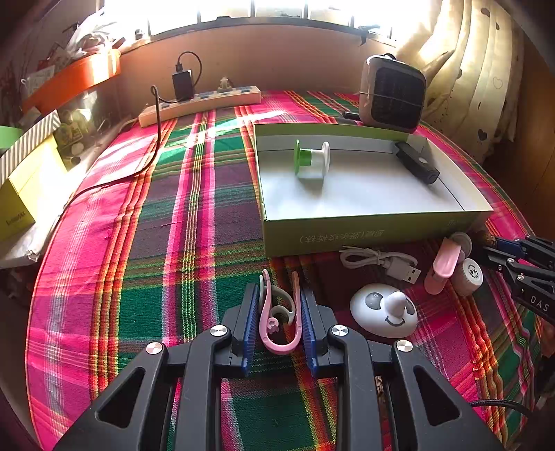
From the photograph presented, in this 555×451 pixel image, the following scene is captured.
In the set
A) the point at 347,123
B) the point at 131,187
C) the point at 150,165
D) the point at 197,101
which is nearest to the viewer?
the point at 131,187

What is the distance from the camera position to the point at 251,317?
0.290 ft

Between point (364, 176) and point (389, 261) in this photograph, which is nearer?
point (389, 261)

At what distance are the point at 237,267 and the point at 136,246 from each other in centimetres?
9.0

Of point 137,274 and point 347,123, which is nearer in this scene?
point 137,274

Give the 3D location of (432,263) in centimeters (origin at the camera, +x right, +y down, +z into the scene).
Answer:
(12.7, 2.3, 14.1)

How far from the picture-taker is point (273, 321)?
0.354 ft

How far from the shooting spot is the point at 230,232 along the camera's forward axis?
15.8 centimetres

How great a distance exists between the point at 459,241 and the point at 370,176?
0.115 meters

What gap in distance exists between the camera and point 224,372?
0.063 m

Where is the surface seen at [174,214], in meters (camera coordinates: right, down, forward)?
(-0.090, -0.019, 0.170)

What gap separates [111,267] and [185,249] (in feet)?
0.229

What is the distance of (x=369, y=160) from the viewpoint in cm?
22.7

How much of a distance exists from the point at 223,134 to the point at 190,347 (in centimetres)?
27.4

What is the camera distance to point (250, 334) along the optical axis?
8.1 centimetres

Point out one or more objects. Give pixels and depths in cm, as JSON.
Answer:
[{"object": "pink clip", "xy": [277, 316], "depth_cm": 11.5}]

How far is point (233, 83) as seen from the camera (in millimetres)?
452

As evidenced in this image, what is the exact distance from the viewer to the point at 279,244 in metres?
0.129
